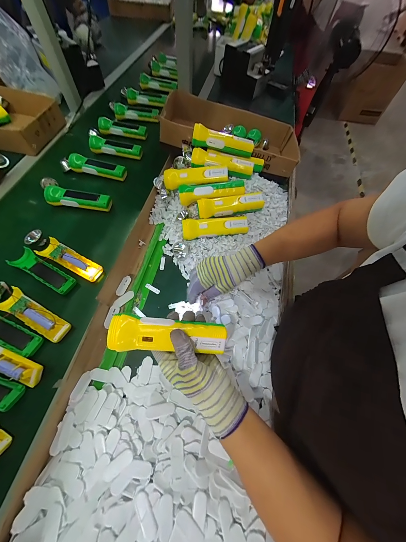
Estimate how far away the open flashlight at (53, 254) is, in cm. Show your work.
Opposite edges: (24, 238), (97, 281)
Physical size ≈ 20.2 cm
Apparent size = √((97 − 24)² + (281 − 238)²) = 85 px
Focal length ≈ 200 px
Distance = focal length × physical size ÷ apparent size = 200 × 20.2 ÷ 85 = 47.5 cm
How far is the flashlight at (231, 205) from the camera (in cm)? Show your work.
Opposite edges: (198, 210), (264, 202)
Physical size ≈ 16.8 cm
Apparent size = √((264 − 198)² + (210 − 202)²) = 66 px
Distance = focal length × physical size ÷ apparent size = 200 × 16.8 ÷ 66 = 50.9 cm
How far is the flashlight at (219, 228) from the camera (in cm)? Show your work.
Opposite edges: (182, 230), (248, 225)
Physical size ≈ 16.5 cm
Apparent size = √((248 − 182)² + (230 − 225)²) = 66 px
Distance = focal length × physical size ÷ apparent size = 200 × 16.5 ÷ 66 = 50.0 cm
